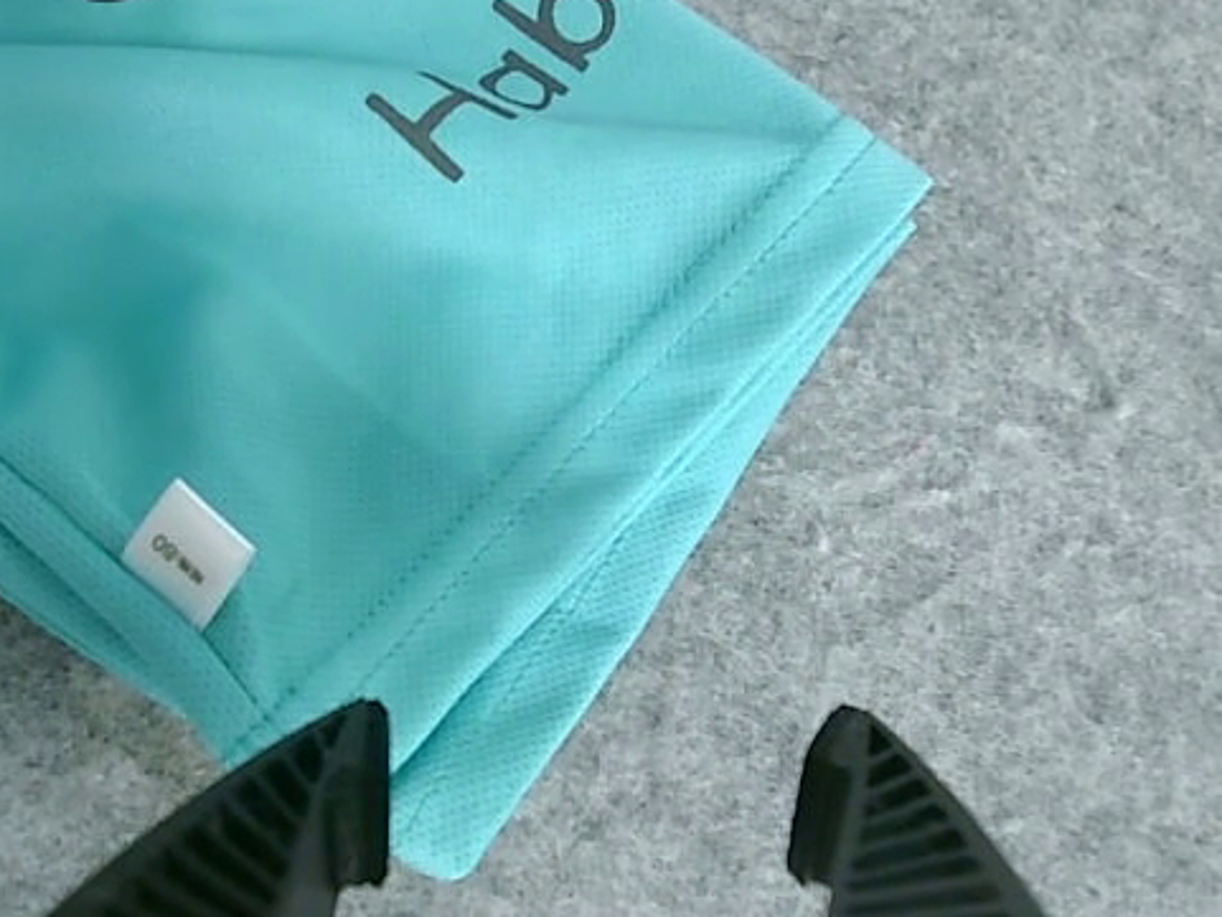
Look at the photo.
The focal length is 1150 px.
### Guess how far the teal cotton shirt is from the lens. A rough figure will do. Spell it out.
Seventeen centimetres.

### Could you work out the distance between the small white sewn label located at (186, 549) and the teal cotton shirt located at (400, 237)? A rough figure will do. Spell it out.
Six centimetres.

